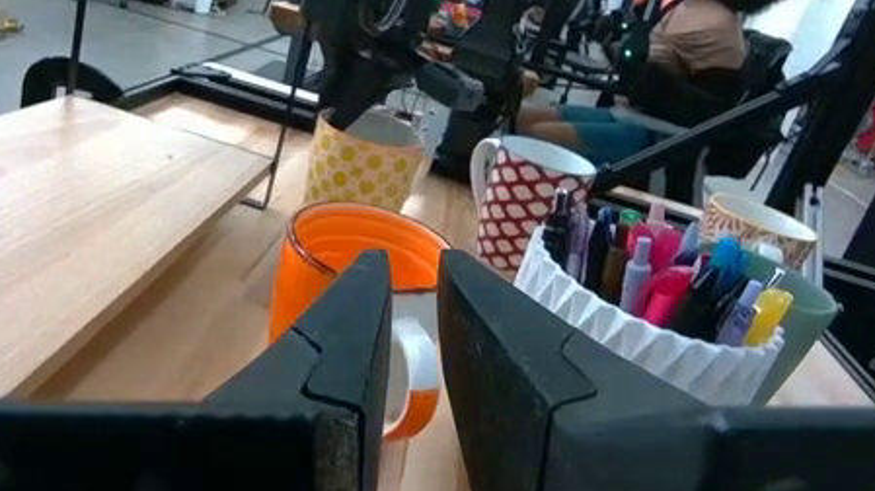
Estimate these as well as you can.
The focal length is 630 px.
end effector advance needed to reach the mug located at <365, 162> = 36.7 centimeters
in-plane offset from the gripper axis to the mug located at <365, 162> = 1.0 centimeters to the left and 10.7 centimeters down
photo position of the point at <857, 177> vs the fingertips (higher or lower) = higher
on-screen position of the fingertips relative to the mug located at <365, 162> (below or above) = below
